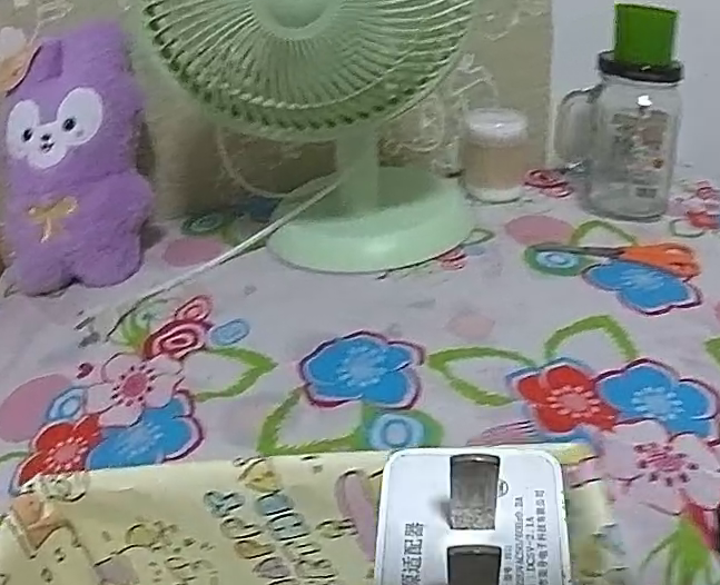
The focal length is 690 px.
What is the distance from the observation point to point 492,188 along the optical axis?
612mm

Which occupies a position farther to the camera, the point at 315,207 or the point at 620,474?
the point at 315,207

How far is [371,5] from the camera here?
383 mm

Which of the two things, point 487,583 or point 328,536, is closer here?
point 487,583

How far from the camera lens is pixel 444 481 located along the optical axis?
0.096 m

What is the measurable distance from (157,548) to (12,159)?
1.401 feet

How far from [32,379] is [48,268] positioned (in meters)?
0.127

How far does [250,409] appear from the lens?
1.279ft

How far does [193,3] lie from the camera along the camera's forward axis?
1.284ft

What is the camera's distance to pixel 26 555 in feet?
0.654

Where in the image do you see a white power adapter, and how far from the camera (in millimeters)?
[472, 574], 79 millimeters

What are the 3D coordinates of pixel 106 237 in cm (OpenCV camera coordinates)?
(-20.8, -5.2, 53.7)

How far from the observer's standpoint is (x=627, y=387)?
37.3 centimetres

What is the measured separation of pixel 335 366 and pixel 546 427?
0.136 metres

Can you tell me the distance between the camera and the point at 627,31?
499 millimetres

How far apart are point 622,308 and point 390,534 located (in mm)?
398

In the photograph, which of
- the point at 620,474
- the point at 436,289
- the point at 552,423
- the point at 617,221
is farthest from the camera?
the point at 617,221

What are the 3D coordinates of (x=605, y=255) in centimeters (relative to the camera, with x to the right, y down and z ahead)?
(18.9, -3.4, 51.2)
